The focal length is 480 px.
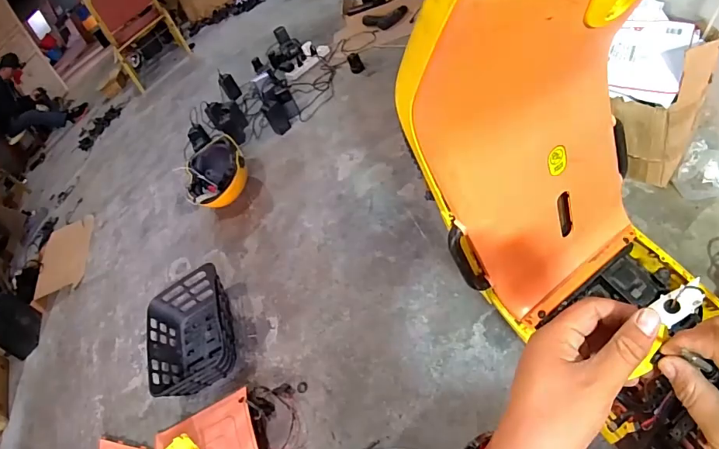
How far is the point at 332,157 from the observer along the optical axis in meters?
1.49

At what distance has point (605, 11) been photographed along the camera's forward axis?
34.6cm

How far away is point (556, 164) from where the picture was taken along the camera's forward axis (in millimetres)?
597

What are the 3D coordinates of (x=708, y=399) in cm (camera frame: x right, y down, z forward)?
(20.2, 9.7, 21.0)

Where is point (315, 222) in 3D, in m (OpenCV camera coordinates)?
(-0.121, -0.008, 1.314)

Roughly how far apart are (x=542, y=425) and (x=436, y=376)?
0.69m

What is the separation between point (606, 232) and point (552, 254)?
0.12 m

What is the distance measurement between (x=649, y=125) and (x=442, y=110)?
0.67 m

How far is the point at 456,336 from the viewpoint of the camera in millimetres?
957

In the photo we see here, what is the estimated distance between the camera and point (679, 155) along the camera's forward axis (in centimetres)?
95.2

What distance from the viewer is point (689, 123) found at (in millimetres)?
908

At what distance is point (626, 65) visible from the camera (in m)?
0.91

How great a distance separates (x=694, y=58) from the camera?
29.71 inches

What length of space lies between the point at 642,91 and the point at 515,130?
23.10 inches

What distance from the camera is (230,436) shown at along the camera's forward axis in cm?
95.8

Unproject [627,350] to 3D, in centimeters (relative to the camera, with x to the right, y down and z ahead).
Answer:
(15.8, 7.2, 24.3)
